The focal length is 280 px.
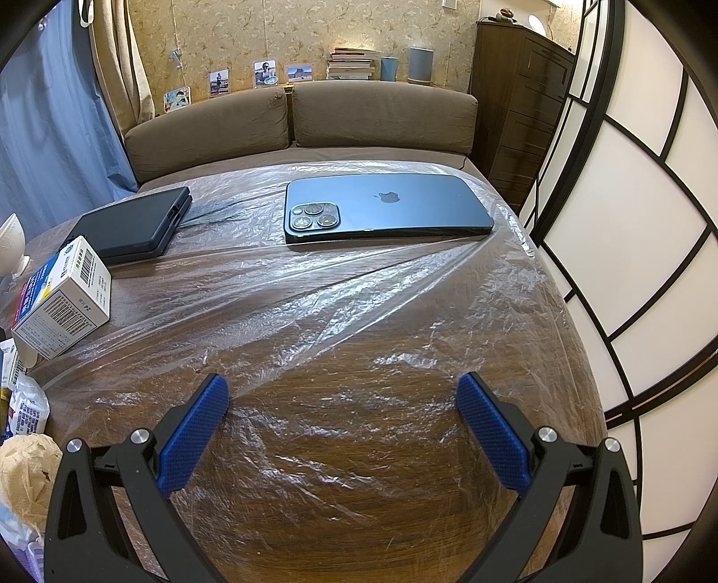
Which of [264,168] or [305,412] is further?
[264,168]

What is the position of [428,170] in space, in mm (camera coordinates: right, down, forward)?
(70, -113, 213)

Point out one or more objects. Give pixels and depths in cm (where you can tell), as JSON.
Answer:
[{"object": "medicine boxes", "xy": [63, 298]}, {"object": "plastic-covered table", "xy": [359, 471], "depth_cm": 9.1}]

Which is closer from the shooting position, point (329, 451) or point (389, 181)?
point (329, 451)

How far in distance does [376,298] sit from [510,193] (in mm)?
1586

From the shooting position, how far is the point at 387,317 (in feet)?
0.429

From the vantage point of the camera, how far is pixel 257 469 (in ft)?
0.295

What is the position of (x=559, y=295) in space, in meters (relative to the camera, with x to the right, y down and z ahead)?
(0.137, -0.004, 0.140)

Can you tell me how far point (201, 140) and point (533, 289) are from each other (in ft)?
4.856

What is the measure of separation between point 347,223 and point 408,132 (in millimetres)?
1258

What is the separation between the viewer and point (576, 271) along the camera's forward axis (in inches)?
25.05

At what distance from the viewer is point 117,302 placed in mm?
135

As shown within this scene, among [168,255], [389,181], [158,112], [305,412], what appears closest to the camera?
[305,412]

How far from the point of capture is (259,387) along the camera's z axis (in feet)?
0.361

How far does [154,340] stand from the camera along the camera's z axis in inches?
4.76

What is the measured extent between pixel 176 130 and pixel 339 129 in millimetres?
832

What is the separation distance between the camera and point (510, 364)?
4.55 inches

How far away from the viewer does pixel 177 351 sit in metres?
0.118
